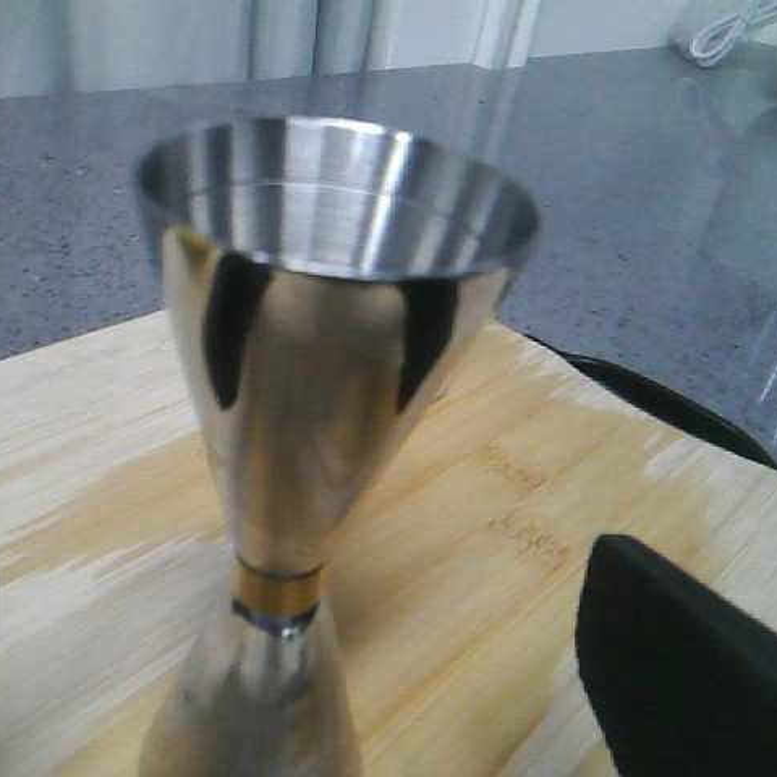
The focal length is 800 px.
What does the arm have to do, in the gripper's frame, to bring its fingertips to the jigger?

Move 0.6 centimeters to the right, 4.6 centimeters up and 1.1 centimeters forward.

